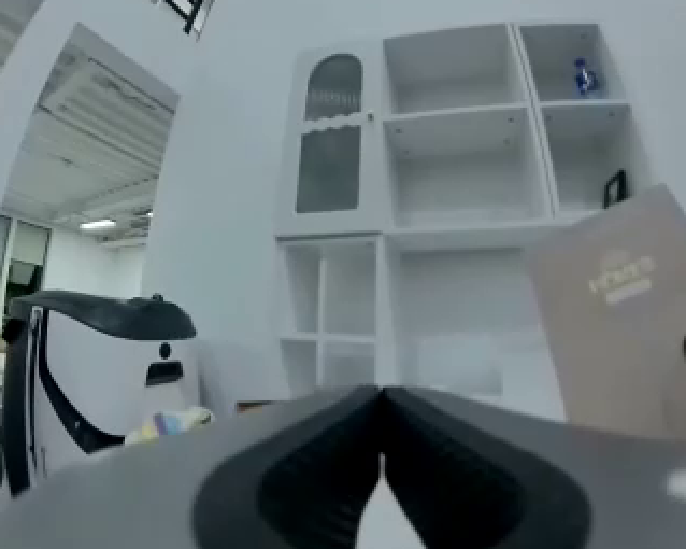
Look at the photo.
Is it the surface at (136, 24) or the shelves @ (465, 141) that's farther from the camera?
surface at (136, 24)
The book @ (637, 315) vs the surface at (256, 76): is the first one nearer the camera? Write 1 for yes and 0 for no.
1
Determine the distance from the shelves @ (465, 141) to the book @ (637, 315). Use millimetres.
817
